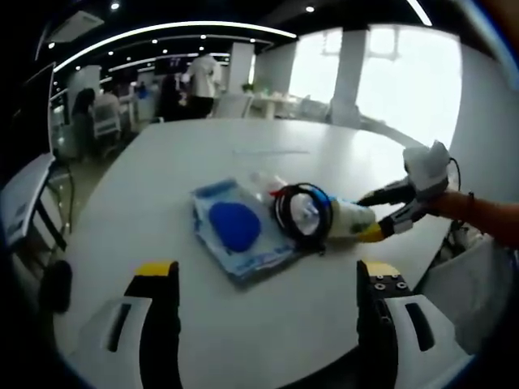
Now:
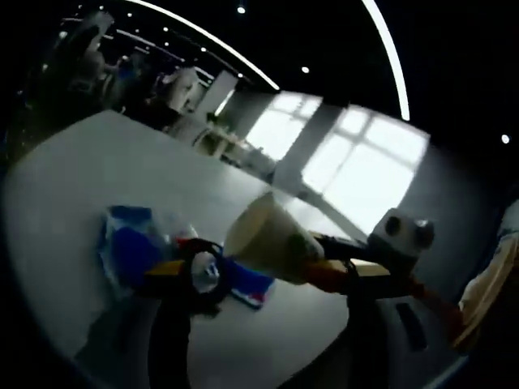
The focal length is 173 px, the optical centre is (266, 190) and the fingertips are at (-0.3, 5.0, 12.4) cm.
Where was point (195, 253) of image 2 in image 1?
[290, 198]
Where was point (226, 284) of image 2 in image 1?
[326, 219]
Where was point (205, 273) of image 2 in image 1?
[305, 215]
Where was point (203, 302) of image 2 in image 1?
[309, 244]
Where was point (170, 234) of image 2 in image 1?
[261, 192]
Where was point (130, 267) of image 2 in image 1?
[232, 233]
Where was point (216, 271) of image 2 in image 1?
[314, 209]
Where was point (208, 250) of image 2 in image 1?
[300, 191]
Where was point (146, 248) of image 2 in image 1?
[243, 212]
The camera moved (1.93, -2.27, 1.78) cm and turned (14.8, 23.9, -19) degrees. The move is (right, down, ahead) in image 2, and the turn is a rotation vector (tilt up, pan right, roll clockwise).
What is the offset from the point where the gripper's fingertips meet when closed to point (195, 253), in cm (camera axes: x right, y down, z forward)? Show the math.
Same point in image 1: (290, 198)
Lens distortion: too large to triangulate
Depth by eye: about 23.3 cm
Right of the camera: about -10.8 cm
Down from the camera: about 9.5 cm
Offset = (right, down, depth) - fingertips = (-10.8, 9.5, 23.3) - (-0.3, 5.0, 12.4) = (-10.5, 4.5, 10.9) cm
If I closed now, would that point be between the fingertips? no
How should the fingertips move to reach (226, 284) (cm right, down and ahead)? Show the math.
Same point in image 1: (326, 219)
Lens distortion: too large to triangulate
Depth by eye: about 25.2 cm
Right of the camera: about -6.6 cm
Down from the camera: about 15.6 cm
Offset = (right, down, depth) - fingertips = (-6.6, 15.6, 25.2) - (-0.3, 5.0, 12.4) = (-6.3, 10.6, 12.8) cm
If I closed now, would that point be between the fingertips? no
